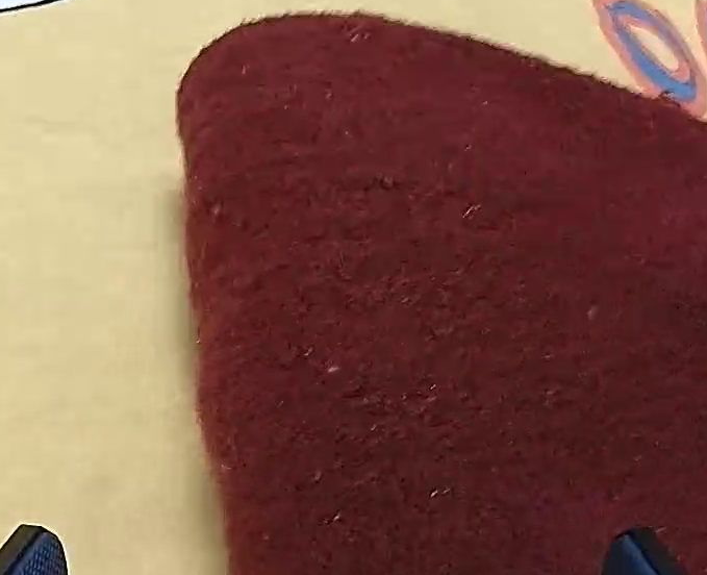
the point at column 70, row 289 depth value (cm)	21.9
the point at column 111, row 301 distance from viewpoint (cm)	21.9
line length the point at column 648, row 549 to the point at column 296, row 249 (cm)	10.5
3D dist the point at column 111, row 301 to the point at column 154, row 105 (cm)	9.8
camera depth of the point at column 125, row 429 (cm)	19.8
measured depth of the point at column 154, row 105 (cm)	26.7
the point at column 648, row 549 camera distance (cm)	9.9
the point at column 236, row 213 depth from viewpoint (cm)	16.3
